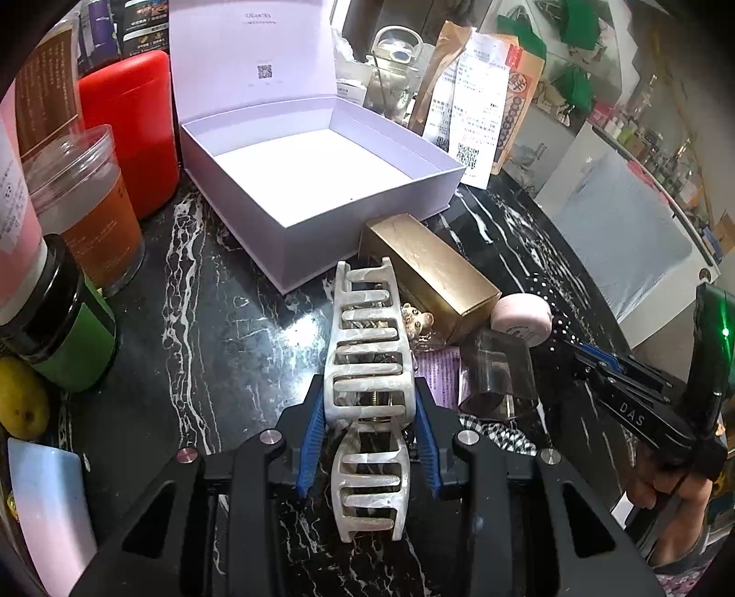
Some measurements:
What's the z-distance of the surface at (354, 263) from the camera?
I'd estimate 0.220m.
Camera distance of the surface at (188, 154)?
Depth: 0.214m.
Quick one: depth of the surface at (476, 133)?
About 0.314m.
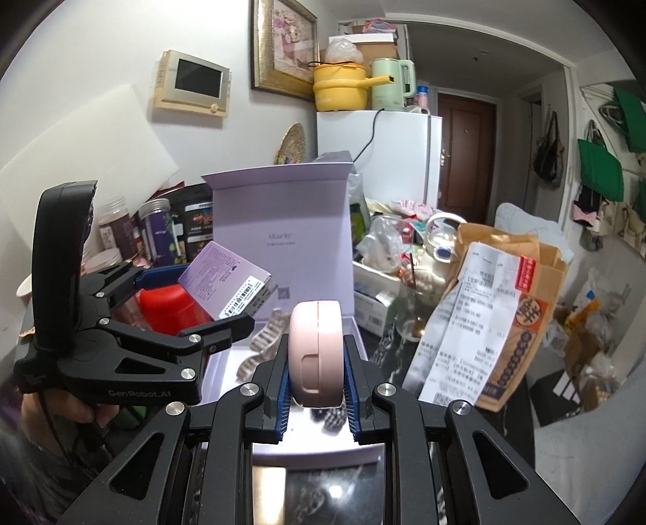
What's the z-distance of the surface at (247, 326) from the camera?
I'd estimate 0.158m.
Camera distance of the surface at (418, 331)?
Depth: 0.417m.
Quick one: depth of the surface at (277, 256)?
About 0.385m.
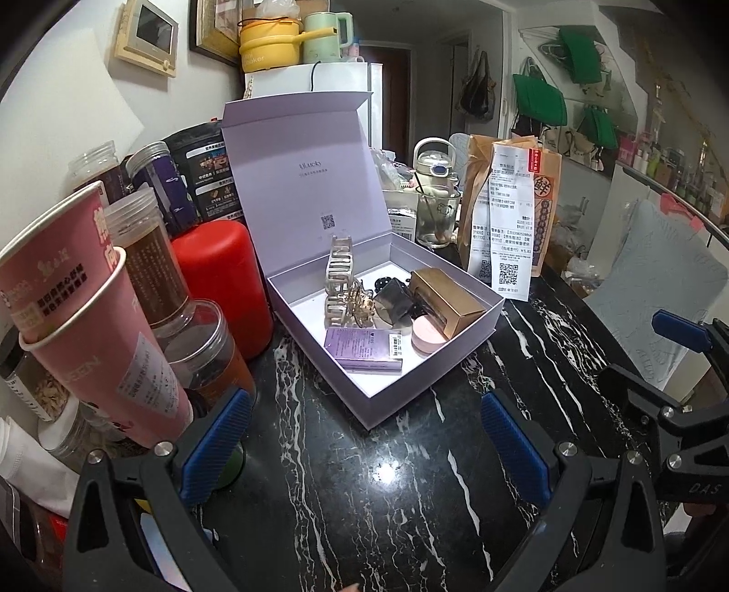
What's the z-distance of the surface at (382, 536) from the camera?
I'd estimate 0.177m.
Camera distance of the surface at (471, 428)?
Depth: 0.254m.
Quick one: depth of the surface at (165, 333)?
About 0.192m.
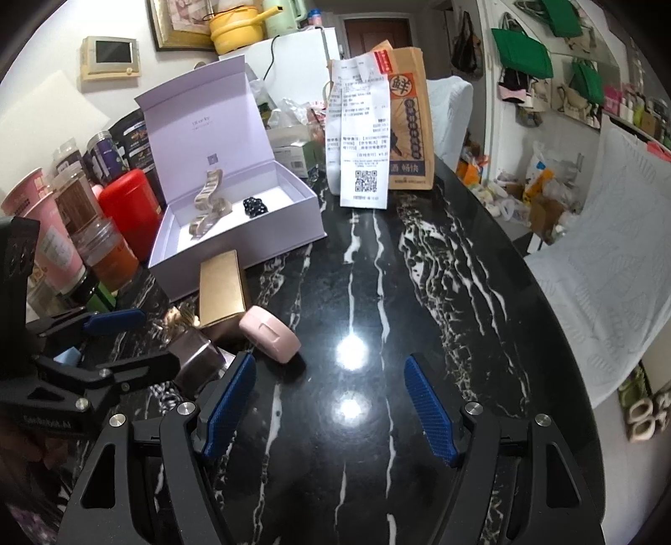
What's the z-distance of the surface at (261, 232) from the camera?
I'd estimate 0.288m.
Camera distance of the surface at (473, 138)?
Depth: 1.563m.
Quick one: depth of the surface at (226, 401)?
About 0.081m.
